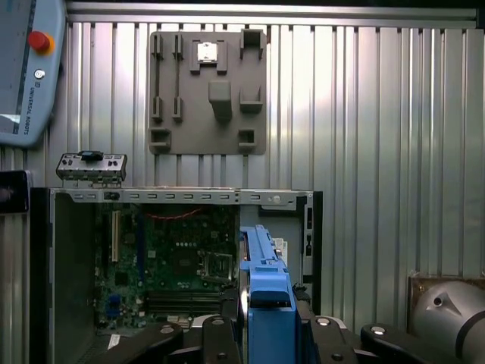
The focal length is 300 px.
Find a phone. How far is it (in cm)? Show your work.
Pixel: (14, 181)
Edge pixels: (15, 171), (15, 213)
Apparent span = 213 - 171 = 42 px
True span ~ 7.5 cm
Distance = focal length * true span / apparent span = 300 * 7.5 / 42 = 53.6 cm
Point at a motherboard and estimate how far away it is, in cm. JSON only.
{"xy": [165, 259], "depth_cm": 51.9}
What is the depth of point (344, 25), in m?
0.543
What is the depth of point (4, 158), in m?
0.534
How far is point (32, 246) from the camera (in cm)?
36.3
